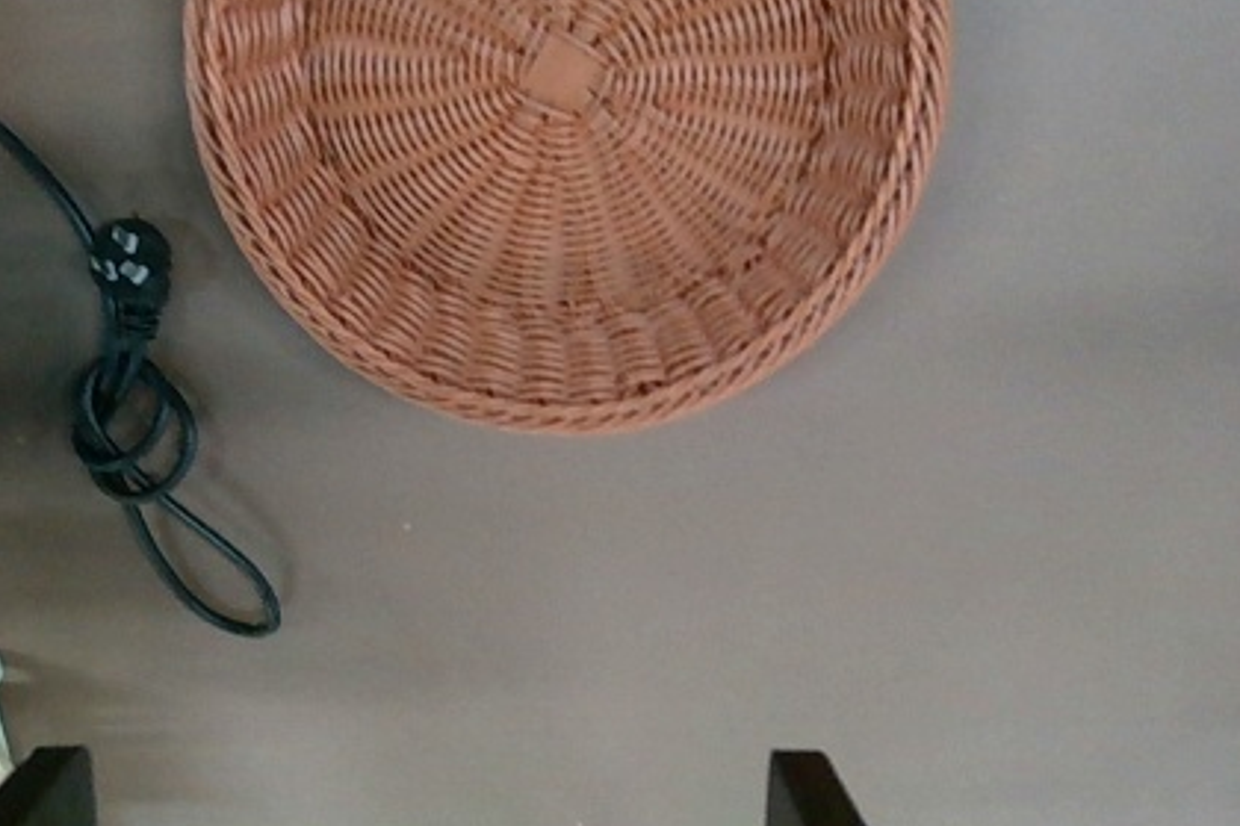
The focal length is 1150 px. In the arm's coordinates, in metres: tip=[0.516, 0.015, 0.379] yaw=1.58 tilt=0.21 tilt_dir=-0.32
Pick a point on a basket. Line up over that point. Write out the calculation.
Basket: pixel (565, 19)
Going straight down, the gripper lands at: (549, 224)
Error right in the picture ≈ 0.007 m
Error up in the picture ≈ 0.086 m
Picture right, in the arm's axes = (cos(yaw), sin(yaw)) = (cos(1.58), sin(1.58)) = (-0.009, 1.000)
Picture up, in the arm's axes = (-sin(yaw), cos(yaw)) = (-1.000, -0.009)
Move = error right × picture right + error up × picture up = 0.007 × (-0.009, 1.000) + 0.086 × (-1.000, -0.009) = (-0.086, 0.006) m
New position = tip + move = (0.516, 0.015) + (-0.086, 0.006) = (0.430, 0.021) m
Distance to move = √((-0.086)² + 0.006²) = 0.086 m
Lined up before moving (within 0.02 m)? 0.086 ≥ 0.02, so no
